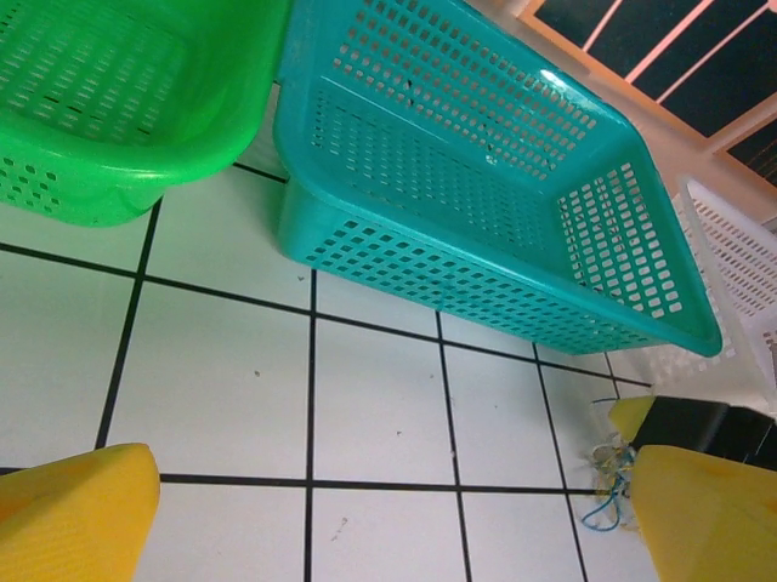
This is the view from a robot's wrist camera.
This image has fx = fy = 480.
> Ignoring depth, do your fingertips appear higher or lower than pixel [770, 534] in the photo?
The fingertips are higher in the photo.
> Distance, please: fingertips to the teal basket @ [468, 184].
0.395 metres in a straight line.
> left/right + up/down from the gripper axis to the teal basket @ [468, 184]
Go 0.074 metres right and 0.038 metres down.
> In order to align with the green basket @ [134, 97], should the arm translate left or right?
Pretty sure it's left.
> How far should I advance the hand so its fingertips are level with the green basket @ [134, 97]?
0.249 metres ahead.
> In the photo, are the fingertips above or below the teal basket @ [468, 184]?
In the photo, the fingertips are below the teal basket @ [468, 184].
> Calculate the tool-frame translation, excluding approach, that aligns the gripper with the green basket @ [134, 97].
Shift 0.160 metres left and 0.050 metres up.
